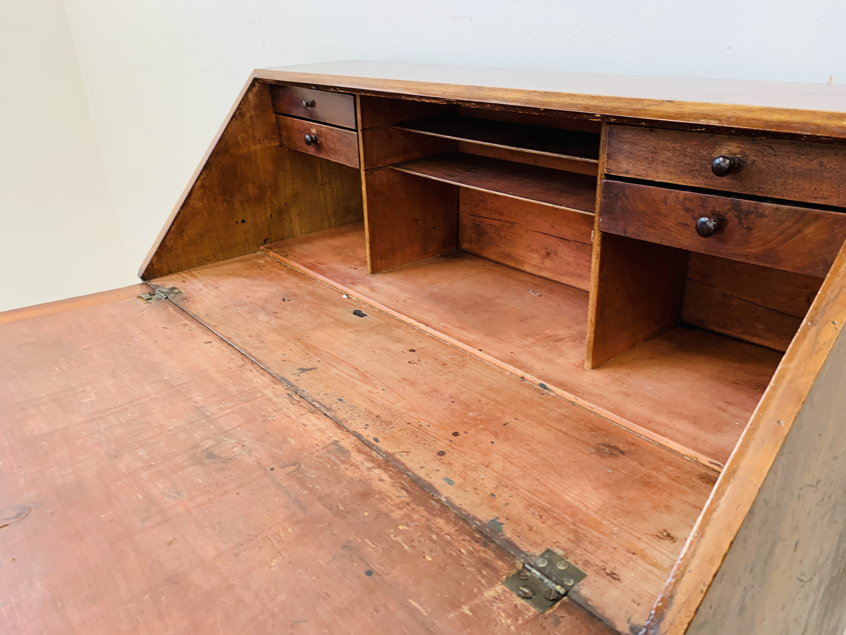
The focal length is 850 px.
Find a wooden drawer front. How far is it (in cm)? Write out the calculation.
Position in the image: (315, 105)
Edges: (271, 95), (354, 113)
Size in pixels = √((354 − 271)² + (113 − 95)²) = 85 px
Real size ≈ 18.0 cm
Distance from the camera = focal length × real size ÷ size in pixels = 850 × 18.0 ÷ 85 = 180.0 cm
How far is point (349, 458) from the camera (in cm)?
123.4
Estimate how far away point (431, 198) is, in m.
1.90
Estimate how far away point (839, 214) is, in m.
1.07
